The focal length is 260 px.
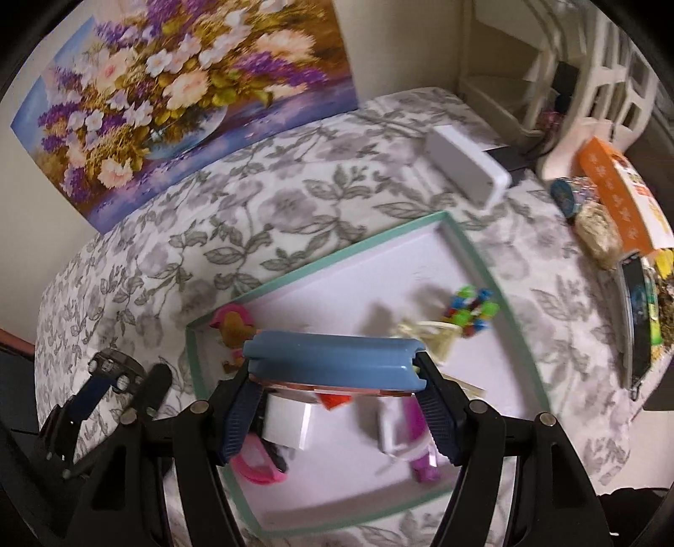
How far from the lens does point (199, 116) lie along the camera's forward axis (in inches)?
11.58

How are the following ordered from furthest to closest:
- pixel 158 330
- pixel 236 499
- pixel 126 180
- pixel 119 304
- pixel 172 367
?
pixel 126 180 > pixel 119 304 > pixel 158 330 > pixel 172 367 > pixel 236 499

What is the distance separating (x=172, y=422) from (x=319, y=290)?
0.657 ft

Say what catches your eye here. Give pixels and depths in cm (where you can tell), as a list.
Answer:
- blue bar (332, 364): 8.6 cm
- pink band (256, 465)
- white block (288, 423): 18.9 cm

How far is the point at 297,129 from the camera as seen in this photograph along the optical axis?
0.358 metres

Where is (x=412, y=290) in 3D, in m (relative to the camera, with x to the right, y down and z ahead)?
(0.073, 0.001, 0.237)

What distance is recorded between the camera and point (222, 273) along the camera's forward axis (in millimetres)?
283

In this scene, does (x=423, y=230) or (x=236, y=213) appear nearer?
(x=423, y=230)

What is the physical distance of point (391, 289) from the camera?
0.792ft

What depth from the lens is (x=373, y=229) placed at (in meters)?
0.270

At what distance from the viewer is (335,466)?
19.3 centimetres

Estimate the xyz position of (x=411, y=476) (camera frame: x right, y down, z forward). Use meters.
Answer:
(0.067, 0.166, 0.178)

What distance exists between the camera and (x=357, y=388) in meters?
0.087

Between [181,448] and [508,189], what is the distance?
377mm

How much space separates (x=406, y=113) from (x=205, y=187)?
1.118 ft

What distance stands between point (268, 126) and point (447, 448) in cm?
44.4

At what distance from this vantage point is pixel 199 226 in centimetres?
31.7

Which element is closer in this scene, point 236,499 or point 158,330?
point 236,499
